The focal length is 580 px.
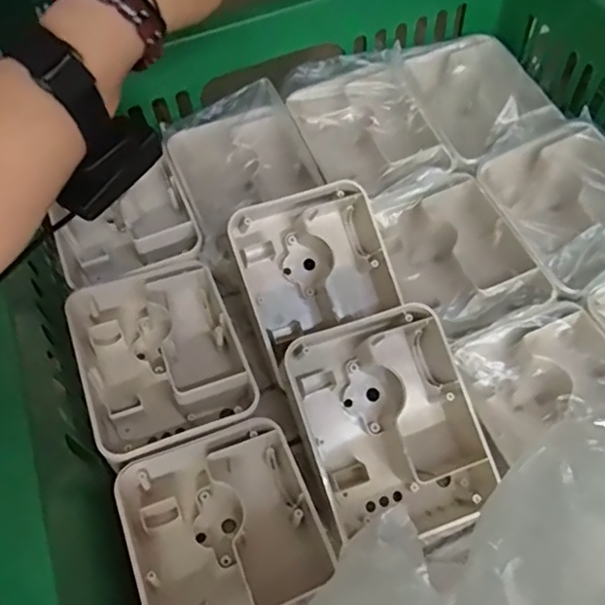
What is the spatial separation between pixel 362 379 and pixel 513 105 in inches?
10.07

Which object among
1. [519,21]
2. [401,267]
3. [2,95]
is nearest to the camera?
[2,95]

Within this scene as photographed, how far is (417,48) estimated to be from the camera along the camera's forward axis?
504 millimetres

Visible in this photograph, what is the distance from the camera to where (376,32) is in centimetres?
48.6

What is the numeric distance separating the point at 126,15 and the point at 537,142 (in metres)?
0.304

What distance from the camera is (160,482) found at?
351 mm

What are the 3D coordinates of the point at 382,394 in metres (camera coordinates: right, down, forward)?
(0.051, 0.059, 0.371)

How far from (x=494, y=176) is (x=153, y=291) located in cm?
27.2

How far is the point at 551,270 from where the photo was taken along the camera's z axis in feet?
1.306

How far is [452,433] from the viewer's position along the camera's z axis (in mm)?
372

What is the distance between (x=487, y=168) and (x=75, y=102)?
11.64 inches

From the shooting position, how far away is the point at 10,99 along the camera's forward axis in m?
0.297

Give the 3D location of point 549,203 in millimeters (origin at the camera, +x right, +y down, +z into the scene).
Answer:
(192, -77, 451)

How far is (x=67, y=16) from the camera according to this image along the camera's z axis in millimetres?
301

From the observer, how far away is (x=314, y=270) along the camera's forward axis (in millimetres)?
416

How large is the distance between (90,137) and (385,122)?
23.8 cm

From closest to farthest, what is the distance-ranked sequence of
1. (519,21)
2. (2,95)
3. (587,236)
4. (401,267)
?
(2,95) < (587,236) < (401,267) < (519,21)

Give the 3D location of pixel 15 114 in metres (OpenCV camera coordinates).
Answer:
(-0.148, -0.097, 0.298)

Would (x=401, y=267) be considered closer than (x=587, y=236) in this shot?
No

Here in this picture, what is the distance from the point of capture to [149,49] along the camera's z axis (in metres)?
0.322

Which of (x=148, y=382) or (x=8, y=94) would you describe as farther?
(x=148, y=382)

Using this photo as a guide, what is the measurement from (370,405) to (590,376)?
0.145m

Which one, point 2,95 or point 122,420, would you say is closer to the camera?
point 2,95
